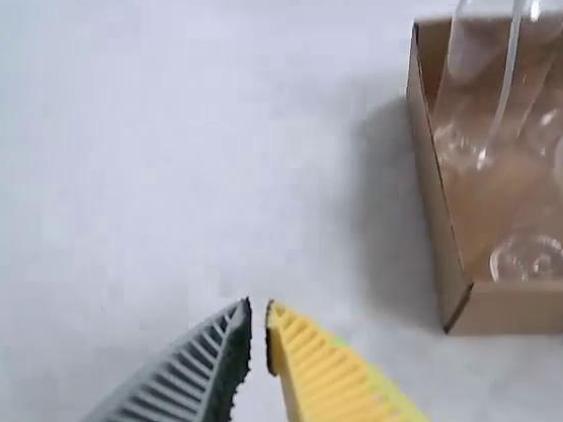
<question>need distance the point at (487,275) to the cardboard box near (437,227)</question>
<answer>about 1.5 in</answer>
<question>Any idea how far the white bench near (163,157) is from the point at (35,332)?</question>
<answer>about 4.9 in</answer>
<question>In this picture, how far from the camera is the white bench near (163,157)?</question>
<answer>about 11.7 in</answer>
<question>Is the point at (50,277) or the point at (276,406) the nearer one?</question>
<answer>the point at (276,406)</answer>
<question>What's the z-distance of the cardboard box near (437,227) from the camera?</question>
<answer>about 8.8 in</answer>
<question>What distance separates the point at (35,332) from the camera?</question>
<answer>about 9.7 in</answer>
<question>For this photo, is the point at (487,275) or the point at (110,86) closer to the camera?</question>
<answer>the point at (487,275)</answer>
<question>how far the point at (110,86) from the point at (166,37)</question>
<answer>about 2.3 in</answer>
